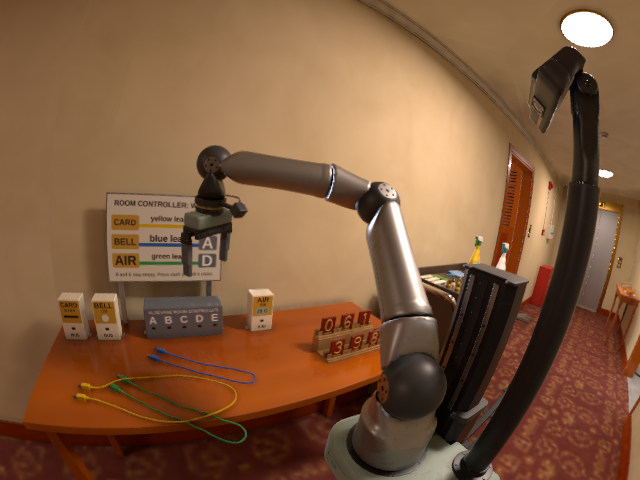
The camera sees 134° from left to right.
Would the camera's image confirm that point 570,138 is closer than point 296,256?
No

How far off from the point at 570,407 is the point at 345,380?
234.4cm

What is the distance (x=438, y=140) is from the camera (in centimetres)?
154.2

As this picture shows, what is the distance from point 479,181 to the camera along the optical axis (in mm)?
1918

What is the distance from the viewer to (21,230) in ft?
1.851

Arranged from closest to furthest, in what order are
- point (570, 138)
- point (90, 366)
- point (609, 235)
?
point (90, 366), point (570, 138), point (609, 235)

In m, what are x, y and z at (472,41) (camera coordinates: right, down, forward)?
(0.943, -1.228, 1.199)

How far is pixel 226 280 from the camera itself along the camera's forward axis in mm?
1053

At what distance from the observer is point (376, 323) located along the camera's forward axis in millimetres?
1179

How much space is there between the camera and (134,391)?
526 millimetres

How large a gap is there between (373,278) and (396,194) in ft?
3.223

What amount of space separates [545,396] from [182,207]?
291.8cm

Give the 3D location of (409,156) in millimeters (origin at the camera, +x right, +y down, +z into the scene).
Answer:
(500, -467, 1431)

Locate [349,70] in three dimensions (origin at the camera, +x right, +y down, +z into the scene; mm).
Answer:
(139, -797, 1117)

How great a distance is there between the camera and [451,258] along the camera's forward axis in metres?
1.897

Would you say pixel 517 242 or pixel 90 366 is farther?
pixel 517 242

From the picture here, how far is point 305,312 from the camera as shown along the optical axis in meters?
1.209

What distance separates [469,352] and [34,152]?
137.5cm

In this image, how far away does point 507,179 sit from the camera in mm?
2217

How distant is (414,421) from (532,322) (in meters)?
4.175

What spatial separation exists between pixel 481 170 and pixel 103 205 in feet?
7.899

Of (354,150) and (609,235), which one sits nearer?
(354,150)

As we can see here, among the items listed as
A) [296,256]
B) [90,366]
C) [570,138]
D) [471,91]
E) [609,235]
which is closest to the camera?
[90,366]
